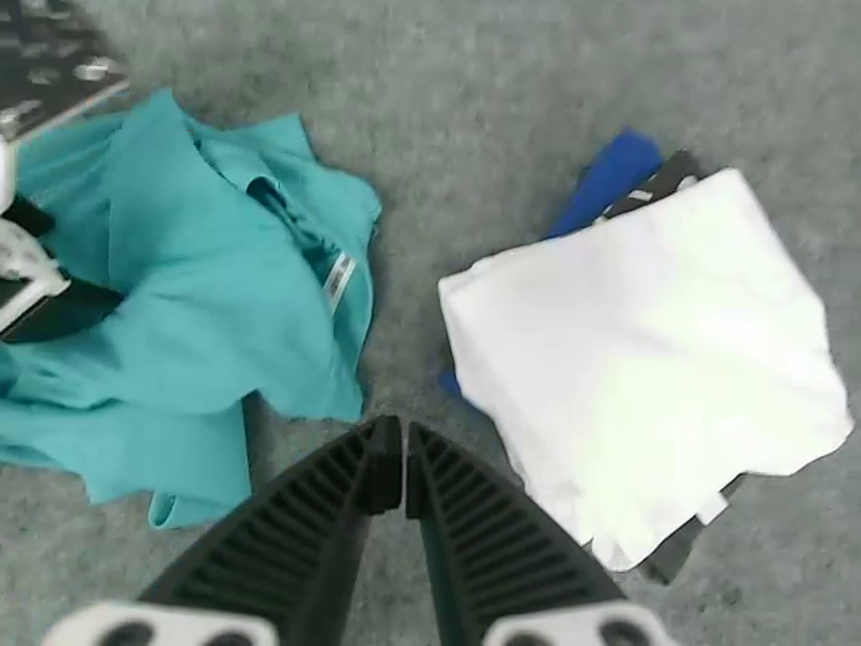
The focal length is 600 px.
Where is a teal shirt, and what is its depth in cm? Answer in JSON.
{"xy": [176, 310], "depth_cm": 26.1}
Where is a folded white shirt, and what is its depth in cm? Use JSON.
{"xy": [646, 365], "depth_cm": 27.1}
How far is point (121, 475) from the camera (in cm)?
26.1
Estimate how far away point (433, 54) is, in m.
0.33
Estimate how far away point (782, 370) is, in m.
0.28
